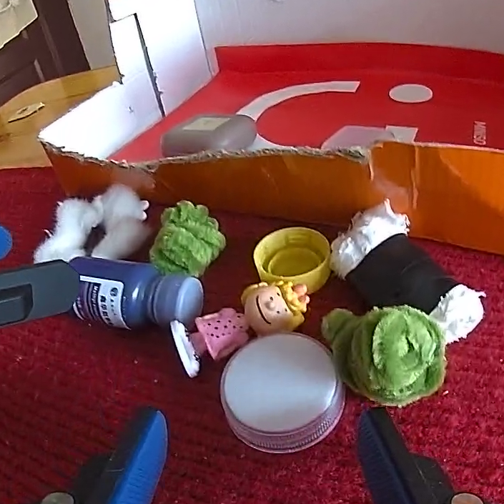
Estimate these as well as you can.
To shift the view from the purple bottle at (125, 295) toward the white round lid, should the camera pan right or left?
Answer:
right
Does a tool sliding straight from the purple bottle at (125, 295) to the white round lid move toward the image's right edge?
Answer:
yes
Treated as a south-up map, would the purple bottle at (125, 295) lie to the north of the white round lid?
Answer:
no
